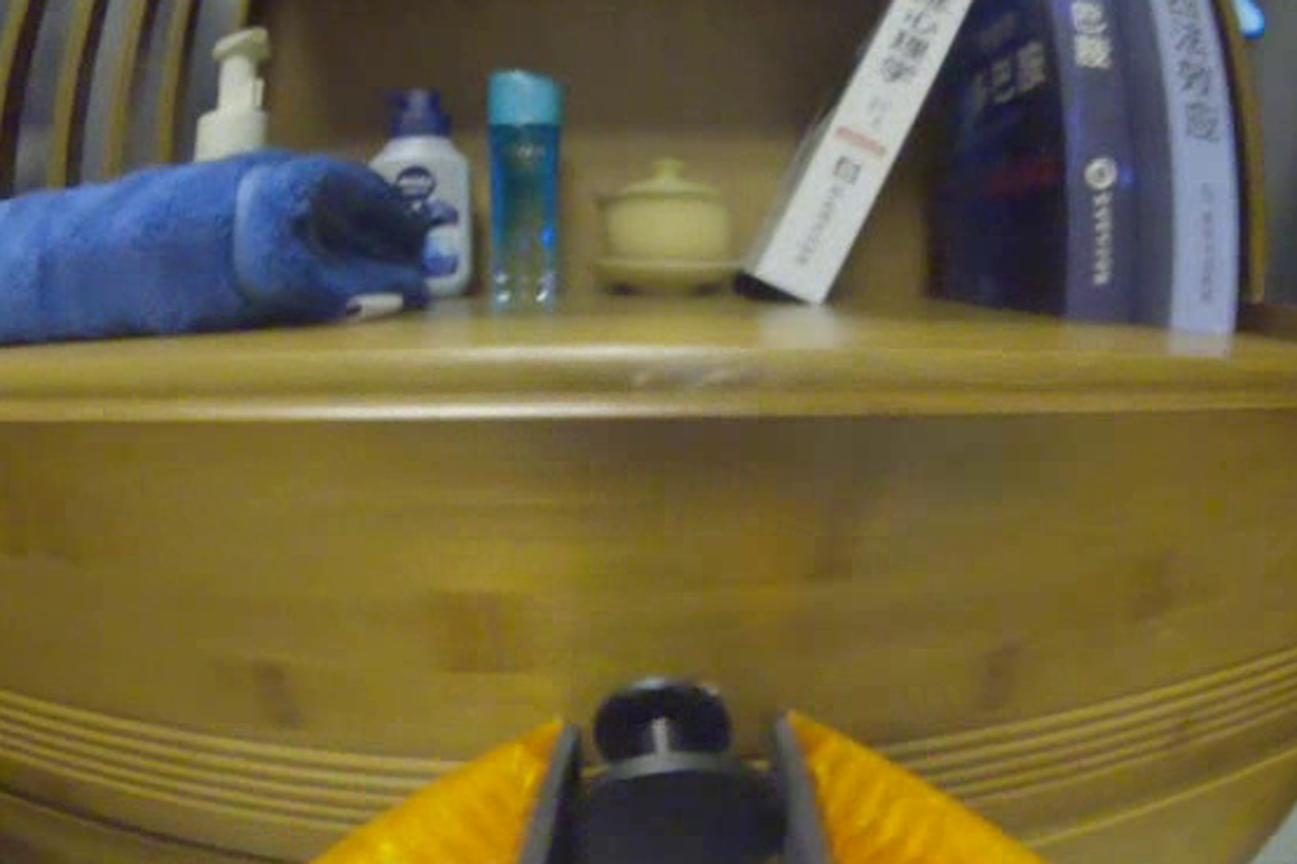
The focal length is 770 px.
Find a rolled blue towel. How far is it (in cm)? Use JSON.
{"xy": [151, 249], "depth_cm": 17.7}
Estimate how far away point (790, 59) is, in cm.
48.1
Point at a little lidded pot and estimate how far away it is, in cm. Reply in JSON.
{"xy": [668, 223], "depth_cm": 38.5}
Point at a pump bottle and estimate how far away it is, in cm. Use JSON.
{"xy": [239, 94], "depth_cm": 32.7}
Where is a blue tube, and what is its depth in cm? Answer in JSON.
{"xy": [520, 183], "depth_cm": 38.6}
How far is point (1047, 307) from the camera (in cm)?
31.9
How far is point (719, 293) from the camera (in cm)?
39.5
